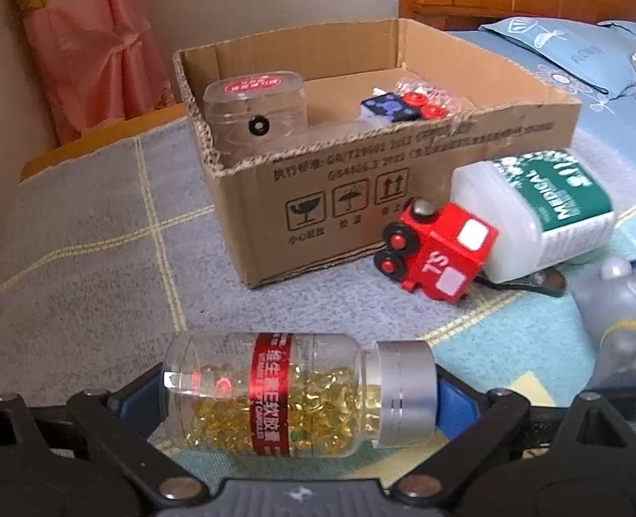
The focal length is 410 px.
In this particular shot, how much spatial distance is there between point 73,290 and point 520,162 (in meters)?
0.275

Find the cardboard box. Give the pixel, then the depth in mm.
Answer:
(376, 151), 188 mm

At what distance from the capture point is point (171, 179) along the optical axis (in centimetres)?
29.8

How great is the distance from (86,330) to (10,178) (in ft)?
1.236

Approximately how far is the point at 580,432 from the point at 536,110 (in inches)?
8.12

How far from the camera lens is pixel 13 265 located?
0.236m

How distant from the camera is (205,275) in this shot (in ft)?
0.752

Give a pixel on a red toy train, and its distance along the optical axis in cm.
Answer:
(439, 252), 18.3 cm

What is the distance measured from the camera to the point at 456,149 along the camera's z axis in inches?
8.18

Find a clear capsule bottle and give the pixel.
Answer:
[299, 405]

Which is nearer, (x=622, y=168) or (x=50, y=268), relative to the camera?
(x=50, y=268)

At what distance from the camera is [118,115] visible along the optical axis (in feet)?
2.091

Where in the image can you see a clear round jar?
(256,116)

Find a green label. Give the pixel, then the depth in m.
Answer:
[563, 185], 0.187 m

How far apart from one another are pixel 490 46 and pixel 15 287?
108.1 centimetres

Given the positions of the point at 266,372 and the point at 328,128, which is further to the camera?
the point at 328,128

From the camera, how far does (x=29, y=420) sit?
7.2 cm

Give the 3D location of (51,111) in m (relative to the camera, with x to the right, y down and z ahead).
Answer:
(-0.525, -0.298, 0.645)

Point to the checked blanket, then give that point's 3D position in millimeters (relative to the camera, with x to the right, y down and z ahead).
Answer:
(87, 255), at (-153, -3, 240)

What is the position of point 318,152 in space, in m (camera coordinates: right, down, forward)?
(0.000, -0.047, 0.175)

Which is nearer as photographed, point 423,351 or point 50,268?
point 423,351

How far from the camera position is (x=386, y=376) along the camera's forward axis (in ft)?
0.417

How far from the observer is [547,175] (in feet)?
0.635
